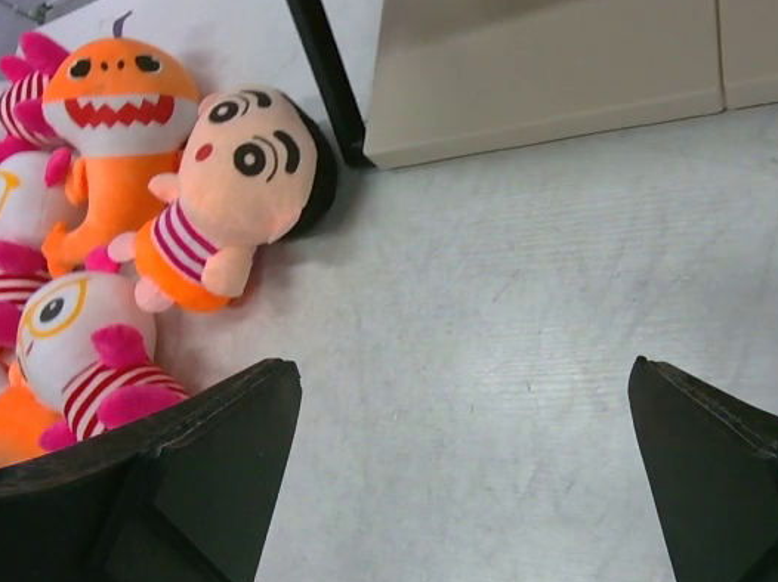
would 8.7 cm of forward travel leave the gripper short of the striped doll near (85, 337) Answer: yes
Relative to the hand, does the striped doll near (85, 337) fall on the left or right? Answer: left
